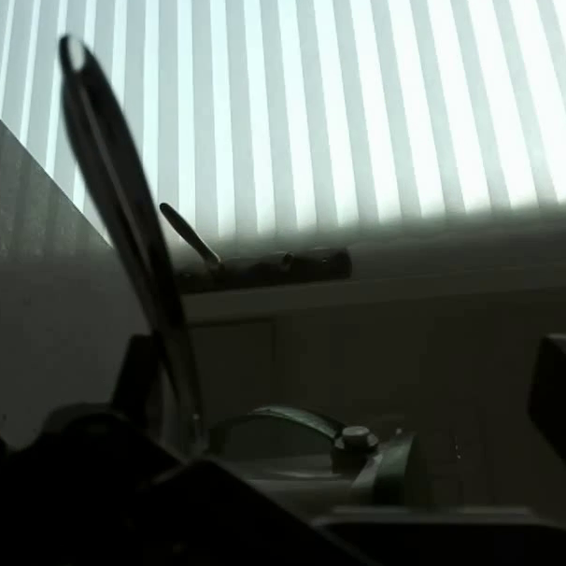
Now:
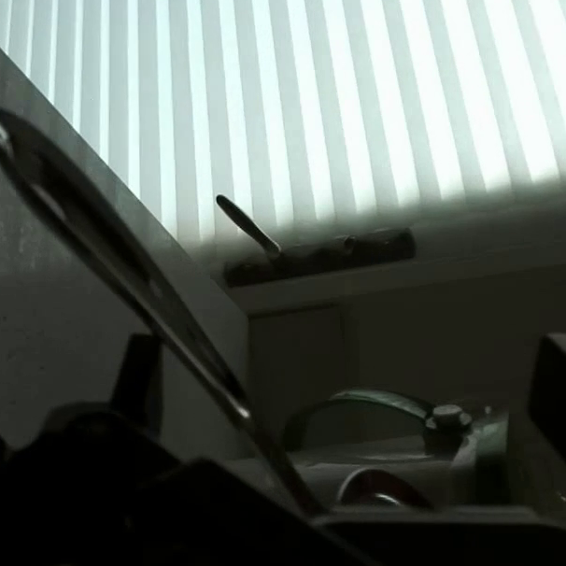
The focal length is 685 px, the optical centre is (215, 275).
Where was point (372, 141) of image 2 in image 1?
[317, 161]
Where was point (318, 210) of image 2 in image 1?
[260, 225]
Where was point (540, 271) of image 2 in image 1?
[466, 299]
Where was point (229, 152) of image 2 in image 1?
[176, 161]
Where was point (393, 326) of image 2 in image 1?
[324, 344]
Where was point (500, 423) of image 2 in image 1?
[404, 446]
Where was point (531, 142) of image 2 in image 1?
[467, 174]
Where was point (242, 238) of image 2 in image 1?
[183, 247]
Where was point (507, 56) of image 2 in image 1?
[450, 89]
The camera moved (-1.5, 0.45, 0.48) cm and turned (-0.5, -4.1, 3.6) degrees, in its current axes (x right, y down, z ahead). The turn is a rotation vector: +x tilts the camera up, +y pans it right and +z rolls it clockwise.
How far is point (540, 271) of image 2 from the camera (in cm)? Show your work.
In image 1: (466, 299)
Lens distortion: small
Corrected for the turn = (466, 299) rotated by (0.5, 4.1, -3.6) degrees = (524, 276)
Parallax in x = 524 - 540 = -16 px
Pixels from centre = 524 - 215 = 309 px
Depth = (focal length * move right - pixels from centre * move ahead) / parallax = (685 * (-1.5) - 309 * 0.48) / (-16) = (-1027.5 - 148.32) / (-16) = -1175.82 / (-16) = 73.5 cm
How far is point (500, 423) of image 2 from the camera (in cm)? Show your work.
In image 1: (404, 446)
Lens distortion: small
Corrected for the turn = (404, 446) rotated by (0.5, 4.1, -3.6) degrees = (468, 430)
Parallax in x = 468 - 500 = -32 px
Pixels from centre = 468 - 215 = 253 px
Depth = (focal length * move right - pixels from centre * move ahead) / parallax = (685 * (-1.5) - 253 * 0.48) / (-32) = (-1027.5 - 121.44) / (-32) = -1148.94 / (-32) = 35.9 cm
